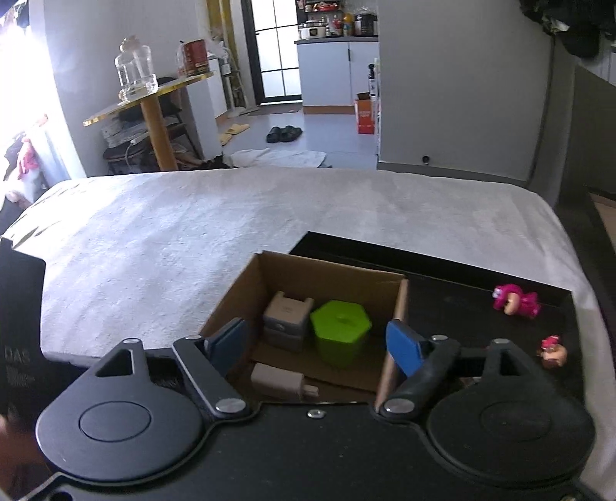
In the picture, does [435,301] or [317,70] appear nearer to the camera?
[435,301]

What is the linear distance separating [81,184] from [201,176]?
64.2 cm

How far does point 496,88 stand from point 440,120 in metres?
0.353

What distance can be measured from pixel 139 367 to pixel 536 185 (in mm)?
1717

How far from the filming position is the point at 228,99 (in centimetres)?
264.0

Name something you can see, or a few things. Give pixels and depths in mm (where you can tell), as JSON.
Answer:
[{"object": "round side table", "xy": [150, 100]}, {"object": "grey stacked block", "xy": [287, 320], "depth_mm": 265}, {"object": "white bedcover", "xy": [193, 224], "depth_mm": 509}, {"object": "open cardboard box", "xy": [397, 305]}, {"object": "green lidded pot", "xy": [341, 337], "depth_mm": 241}, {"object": "black tray", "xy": [462, 293], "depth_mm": 334}]

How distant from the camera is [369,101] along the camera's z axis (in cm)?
177.9

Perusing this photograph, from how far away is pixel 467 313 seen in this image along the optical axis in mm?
309

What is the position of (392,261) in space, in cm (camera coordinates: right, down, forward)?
(10.2, 1.2, 37.7)

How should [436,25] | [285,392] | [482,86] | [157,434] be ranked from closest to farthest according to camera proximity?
1. [157,434]
2. [285,392]
3. [436,25]
4. [482,86]

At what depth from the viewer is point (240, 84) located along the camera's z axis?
105.67 inches

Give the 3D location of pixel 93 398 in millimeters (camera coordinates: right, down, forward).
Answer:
(-53, 35, 46)

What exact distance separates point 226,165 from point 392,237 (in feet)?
5.036

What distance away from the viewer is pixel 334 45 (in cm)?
196.7

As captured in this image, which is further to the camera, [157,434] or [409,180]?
[409,180]

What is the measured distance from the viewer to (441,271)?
0.350m

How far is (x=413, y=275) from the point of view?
0.367 meters

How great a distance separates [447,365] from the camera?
0.073 meters
